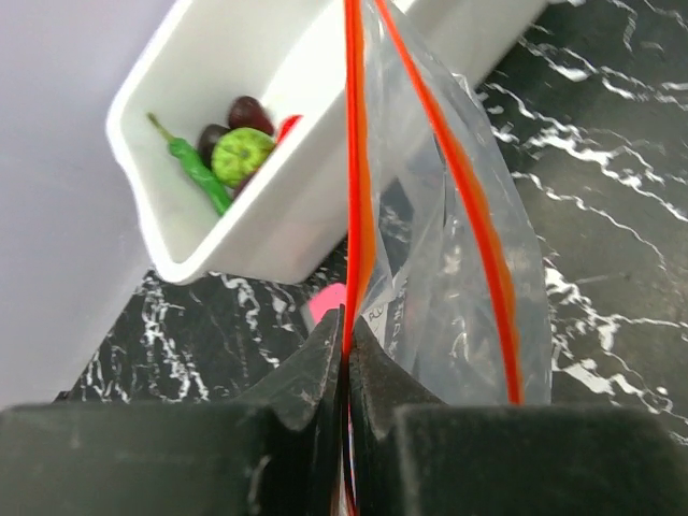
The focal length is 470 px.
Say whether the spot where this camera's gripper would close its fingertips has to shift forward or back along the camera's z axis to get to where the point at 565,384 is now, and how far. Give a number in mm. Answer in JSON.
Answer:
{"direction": "forward", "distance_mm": 164}

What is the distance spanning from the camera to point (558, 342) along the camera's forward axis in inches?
12.73

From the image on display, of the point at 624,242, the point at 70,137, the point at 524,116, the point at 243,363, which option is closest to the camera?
the point at 624,242

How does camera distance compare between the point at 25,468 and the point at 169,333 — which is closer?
the point at 25,468

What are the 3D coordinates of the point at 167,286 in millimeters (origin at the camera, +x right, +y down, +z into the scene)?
(-244, 39, 646)

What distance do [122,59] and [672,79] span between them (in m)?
0.552

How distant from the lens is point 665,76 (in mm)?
325

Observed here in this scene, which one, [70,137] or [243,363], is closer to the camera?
[243,363]

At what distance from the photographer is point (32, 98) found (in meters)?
0.521

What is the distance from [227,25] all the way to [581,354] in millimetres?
495

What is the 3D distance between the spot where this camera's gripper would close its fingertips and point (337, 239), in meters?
0.309

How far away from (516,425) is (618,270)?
1.085 feet

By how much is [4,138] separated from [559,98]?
0.578 meters

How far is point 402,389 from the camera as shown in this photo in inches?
3.33

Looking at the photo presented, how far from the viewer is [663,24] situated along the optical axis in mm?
336

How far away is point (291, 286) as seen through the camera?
1.636 feet

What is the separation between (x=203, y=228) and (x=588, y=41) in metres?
0.381

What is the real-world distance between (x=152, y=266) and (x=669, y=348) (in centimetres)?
63.1

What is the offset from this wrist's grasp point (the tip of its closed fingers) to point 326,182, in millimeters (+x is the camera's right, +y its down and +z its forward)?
(-15, -83, 238)

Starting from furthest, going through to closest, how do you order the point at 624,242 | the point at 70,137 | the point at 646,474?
the point at 70,137
the point at 624,242
the point at 646,474

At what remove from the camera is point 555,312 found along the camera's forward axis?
330 millimetres

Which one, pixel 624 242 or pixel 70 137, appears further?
pixel 70 137

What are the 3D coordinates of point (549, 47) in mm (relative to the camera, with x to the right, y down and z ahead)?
(174, -177, 387)

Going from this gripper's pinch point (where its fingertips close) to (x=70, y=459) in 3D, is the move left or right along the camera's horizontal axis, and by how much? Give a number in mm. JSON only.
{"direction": "left", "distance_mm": 20}

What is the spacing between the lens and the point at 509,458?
0.100 feet

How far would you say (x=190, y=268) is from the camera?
0.365 meters

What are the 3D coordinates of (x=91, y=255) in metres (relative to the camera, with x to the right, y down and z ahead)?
(-0.356, -0.004, 0.660)
